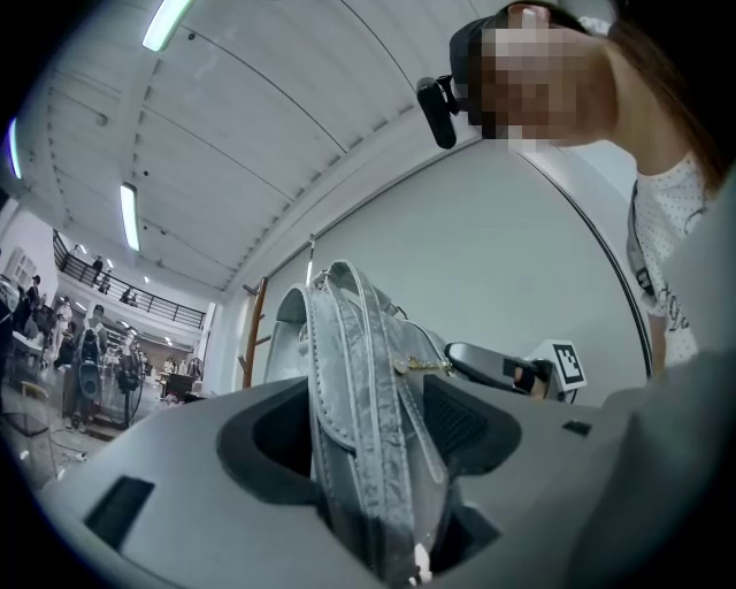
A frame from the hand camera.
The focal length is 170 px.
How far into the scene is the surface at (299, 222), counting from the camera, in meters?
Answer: 1.62 m.
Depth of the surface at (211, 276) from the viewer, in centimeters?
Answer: 252 cm.
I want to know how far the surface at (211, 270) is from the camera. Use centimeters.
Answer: 239 cm.
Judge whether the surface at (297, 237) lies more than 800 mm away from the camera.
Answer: Yep.
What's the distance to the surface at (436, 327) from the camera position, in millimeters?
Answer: 719 mm.
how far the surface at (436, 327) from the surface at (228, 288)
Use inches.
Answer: 138 in.
